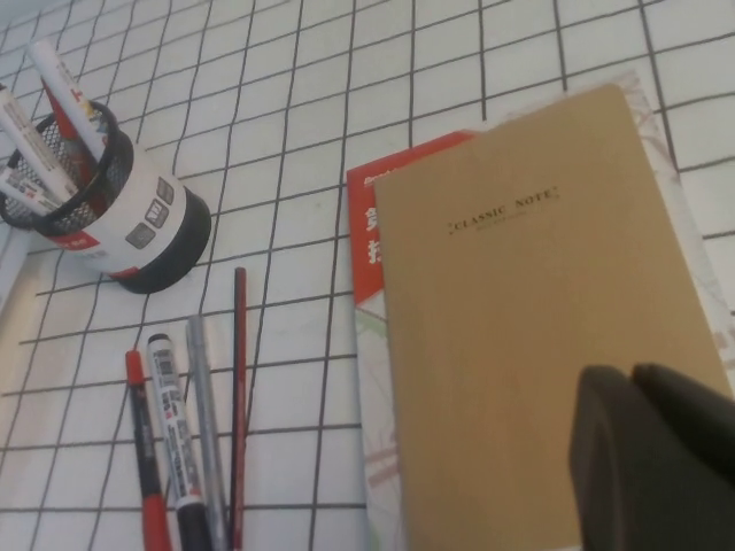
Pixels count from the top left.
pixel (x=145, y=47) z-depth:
637 mm.
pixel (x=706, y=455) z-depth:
86 mm.
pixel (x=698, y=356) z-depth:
278 mm.
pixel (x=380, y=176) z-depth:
405 mm.
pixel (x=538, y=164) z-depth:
351 mm.
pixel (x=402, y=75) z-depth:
470 mm.
